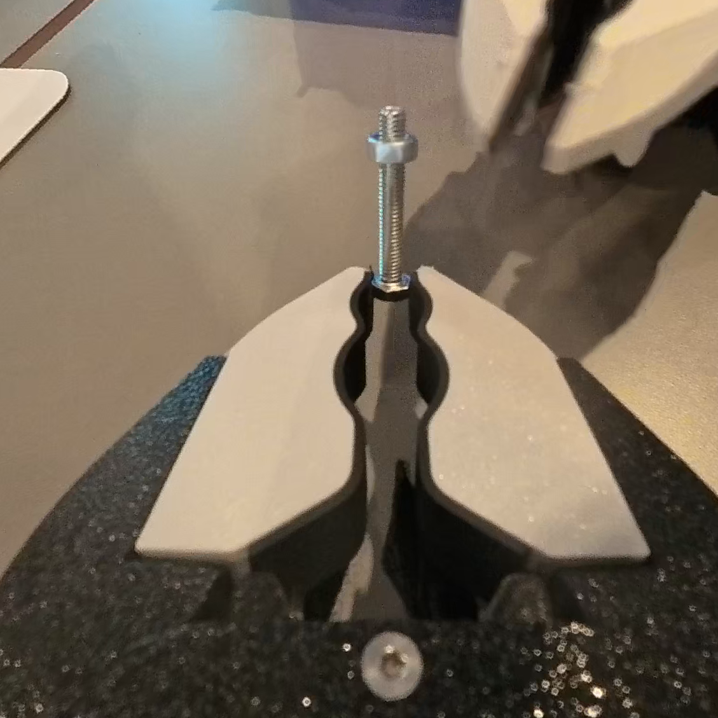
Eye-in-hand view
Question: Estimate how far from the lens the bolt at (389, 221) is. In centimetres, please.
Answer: 11.4 cm

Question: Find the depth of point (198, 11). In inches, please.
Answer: 13.6 in

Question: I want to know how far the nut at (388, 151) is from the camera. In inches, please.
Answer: 4.1 in

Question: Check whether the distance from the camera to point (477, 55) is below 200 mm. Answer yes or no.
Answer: Yes

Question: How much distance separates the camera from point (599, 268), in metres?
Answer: 0.188 m

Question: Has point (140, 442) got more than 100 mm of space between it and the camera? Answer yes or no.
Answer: No

